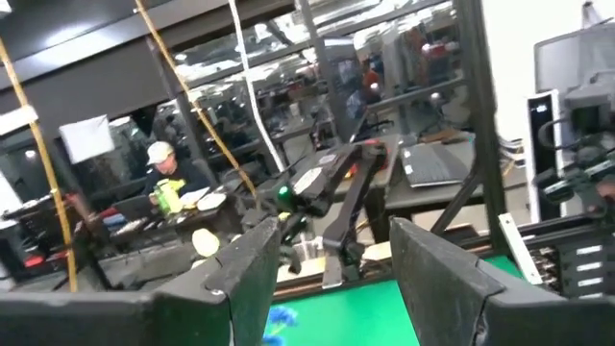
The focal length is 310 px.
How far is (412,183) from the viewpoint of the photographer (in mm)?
1063

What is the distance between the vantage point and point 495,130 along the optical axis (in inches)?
24.94

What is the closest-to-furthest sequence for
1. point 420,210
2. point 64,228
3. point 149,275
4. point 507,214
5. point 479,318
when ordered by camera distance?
point 479,318 < point 507,214 < point 420,210 < point 64,228 < point 149,275

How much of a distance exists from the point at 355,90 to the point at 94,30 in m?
2.960

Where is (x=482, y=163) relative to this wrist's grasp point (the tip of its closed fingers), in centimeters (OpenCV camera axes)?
(35.7, -4.5, 54.9)

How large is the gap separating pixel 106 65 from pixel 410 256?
3749mm

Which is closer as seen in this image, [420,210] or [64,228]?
[420,210]

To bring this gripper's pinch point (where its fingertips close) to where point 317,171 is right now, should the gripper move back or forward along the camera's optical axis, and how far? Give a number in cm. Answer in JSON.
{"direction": "forward", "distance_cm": 65.3}

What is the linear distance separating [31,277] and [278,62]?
3441 millimetres

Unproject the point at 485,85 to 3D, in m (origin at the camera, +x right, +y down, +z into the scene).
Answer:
(0.344, -0.178, 0.605)

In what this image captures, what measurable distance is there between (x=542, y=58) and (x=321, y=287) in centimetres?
245.8

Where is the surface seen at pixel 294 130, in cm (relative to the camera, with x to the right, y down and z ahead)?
(-17.4, -50.2, 341.4)

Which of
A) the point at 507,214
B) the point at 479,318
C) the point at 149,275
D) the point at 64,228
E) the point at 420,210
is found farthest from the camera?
the point at 149,275

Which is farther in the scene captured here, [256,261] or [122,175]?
[122,175]

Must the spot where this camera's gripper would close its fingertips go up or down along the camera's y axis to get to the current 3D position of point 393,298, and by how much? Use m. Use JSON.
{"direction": "down", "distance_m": 0.262}

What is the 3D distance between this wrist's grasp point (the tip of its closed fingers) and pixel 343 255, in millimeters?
695

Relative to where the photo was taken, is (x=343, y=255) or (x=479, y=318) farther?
(x=343, y=255)

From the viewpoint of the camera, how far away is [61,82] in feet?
10.060

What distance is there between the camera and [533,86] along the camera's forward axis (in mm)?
2304

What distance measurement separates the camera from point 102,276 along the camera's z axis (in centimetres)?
261.3

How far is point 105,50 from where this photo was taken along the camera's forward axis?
9.826 ft

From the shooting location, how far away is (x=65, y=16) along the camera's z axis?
2.897 metres

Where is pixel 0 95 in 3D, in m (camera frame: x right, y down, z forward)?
(-3.069, -0.797, 3.059)

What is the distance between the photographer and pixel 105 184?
344.6cm

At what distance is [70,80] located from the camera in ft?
10.055

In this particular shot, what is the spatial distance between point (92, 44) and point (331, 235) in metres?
3.384

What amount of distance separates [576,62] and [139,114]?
3844mm
